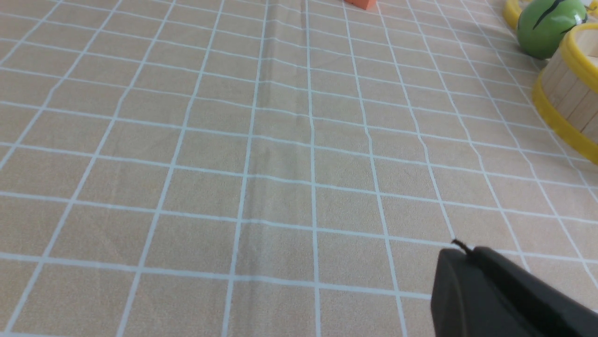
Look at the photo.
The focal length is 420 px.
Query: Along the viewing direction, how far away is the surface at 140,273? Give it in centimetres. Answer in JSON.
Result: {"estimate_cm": 23.0}
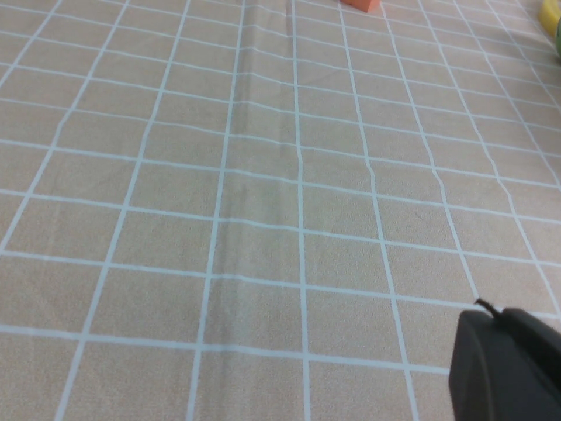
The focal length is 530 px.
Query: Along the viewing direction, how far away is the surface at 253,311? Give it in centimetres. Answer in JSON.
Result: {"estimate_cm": 25.9}
